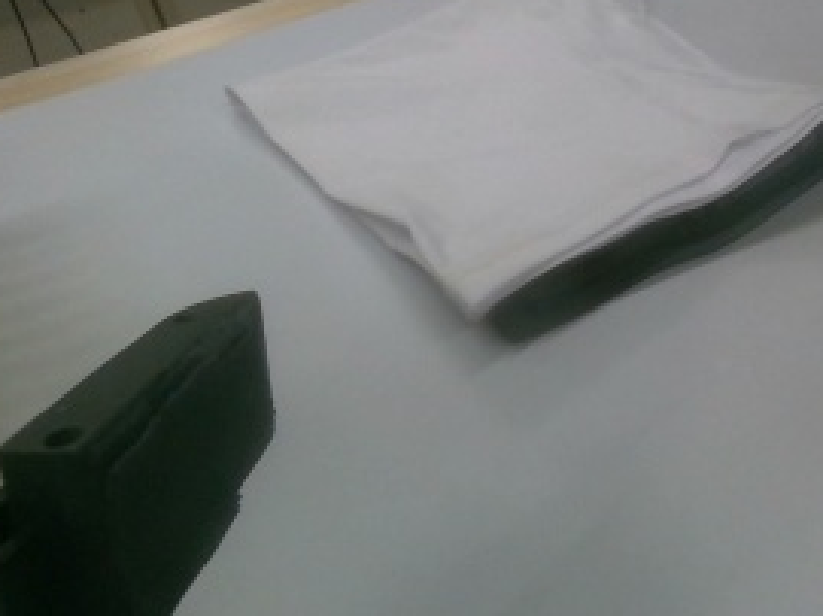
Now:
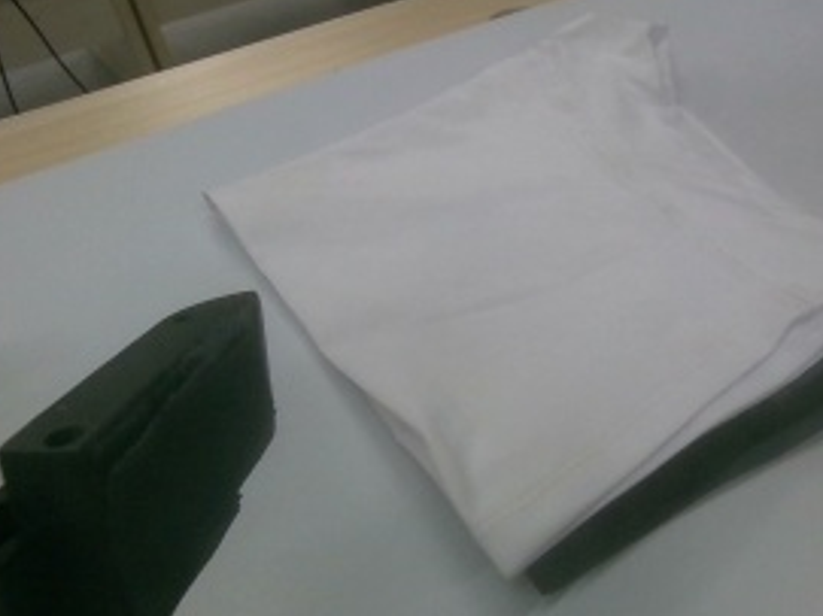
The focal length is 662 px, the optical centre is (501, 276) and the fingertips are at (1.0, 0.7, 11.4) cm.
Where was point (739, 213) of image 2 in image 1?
[693, 82]
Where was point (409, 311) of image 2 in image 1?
[401, 161]
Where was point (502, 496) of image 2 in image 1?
[471, 257]
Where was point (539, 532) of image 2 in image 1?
[501, 278]
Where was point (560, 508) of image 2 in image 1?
[519, 261]
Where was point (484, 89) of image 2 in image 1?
[471, 7]
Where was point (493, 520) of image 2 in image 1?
[462, 272]
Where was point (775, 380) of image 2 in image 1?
[716, 188]
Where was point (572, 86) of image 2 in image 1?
[549, 0]
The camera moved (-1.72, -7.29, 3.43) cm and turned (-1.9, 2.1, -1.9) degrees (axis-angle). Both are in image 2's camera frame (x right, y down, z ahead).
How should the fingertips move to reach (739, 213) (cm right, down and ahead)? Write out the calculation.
Same point in image 1: (693, 82)
Lens distortion: small
Without the rotation = (693, 82) rotated by (1.9, -2.1, 1.9) degrees = (675, 66)
Shift in y = 66 - 213 = -147 px
Pixels from centre = 66 - 276 = -210 px
Depth = (focal length × move down - pixels from centre × move ahead) / shift = (662 × (-7.29) - (-210) × 3.43) / (-147) = (-4825.98 - (-720.3)) / (-147) = -4105.68 / (-147) = 27.9 cm
Right of the camera = (x - centre x) × depth / focal length = (739 - 501) × 27.9 / 662 = 10.0 cm
Down from the camera = (y - centre y) × depth / focal length = (213 - 276) × 27.9 / 662 = -2.7 cm
From the fingertips = (right, down, depth) - fingertips = (10.0, -2.7, 27.9) - (1.0, 0.7, 11.4) = (9.0, -3.4, 16.5) cm
Between the fingers? no
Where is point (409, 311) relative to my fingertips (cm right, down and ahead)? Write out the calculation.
Same point in image 1: (401, 161)
Lens distortion: small
Without the rotation = (401, 161) rotated by (1.9, -2.1, 1.9) degrees = (380, 134)
Shift in y = 134 - 311 = -177 px
Pixels from centre = 134 - 276 = -142 px
Depth = (focal length × move down - pixels from centre × move ahead) / shift = (662 × (-7.29) - (-142) × 3.43) / (-177) = (-4825.98 - (-487.06)) / (-177) = -4338.92 / (-177) = 24.5 cm
Right of the camera = (x - centre x) × depth / focal length = (409 - 501) × 24.5 / 662 = -3.4 cm
Down from the camera = (y - centre y) × depth / focal length = (311 - 276) × 24.5 / 662 = 1.3 cm
From the fingertips = (right, down, depth) - fingertips = (-3.4, 1.3, 24.5) - (1.0, 0.7, 11.4) = (-4.4, 0.6, 13.1) cm
Between the fingers? no
